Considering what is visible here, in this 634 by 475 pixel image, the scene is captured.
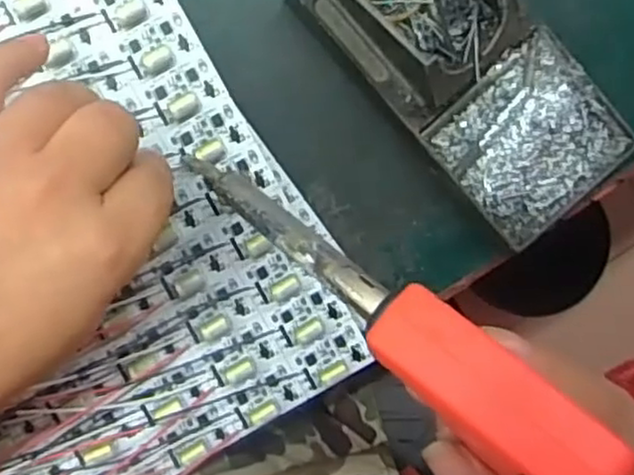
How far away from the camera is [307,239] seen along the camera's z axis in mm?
255

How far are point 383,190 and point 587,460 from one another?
0.158 m

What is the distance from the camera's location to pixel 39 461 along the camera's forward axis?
1.005 feet

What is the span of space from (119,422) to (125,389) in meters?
0.015

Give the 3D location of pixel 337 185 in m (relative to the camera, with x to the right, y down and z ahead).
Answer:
(0.009, -0.025, 0.335)

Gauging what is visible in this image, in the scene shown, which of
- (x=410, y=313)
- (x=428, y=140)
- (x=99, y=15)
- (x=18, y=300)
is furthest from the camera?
(x=428, y=140)

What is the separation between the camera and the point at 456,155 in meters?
0.335

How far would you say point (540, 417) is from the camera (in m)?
0.220

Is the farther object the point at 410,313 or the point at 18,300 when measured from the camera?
the point at 410,313

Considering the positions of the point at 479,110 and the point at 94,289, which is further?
the point at 479,110

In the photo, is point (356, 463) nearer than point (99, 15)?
No

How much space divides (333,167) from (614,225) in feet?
3.466

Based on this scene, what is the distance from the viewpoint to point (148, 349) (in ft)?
1.010

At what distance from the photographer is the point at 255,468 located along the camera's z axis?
13.88 inches

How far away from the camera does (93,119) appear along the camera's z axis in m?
0.231

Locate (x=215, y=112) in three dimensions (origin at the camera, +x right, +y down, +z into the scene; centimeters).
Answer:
(-4.4, -5.4, 30.1)

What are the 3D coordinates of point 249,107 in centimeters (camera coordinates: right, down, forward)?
(-3.1, -6.0, 32.2)

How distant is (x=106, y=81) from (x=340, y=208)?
0.401 feet

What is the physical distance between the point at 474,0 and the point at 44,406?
259 millimetres

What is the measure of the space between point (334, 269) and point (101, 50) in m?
0.137

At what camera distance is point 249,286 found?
313 millimetres

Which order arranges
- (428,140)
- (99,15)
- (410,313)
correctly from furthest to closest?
(428,140) > (99,15) > (410,313)

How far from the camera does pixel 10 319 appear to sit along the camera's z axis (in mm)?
209
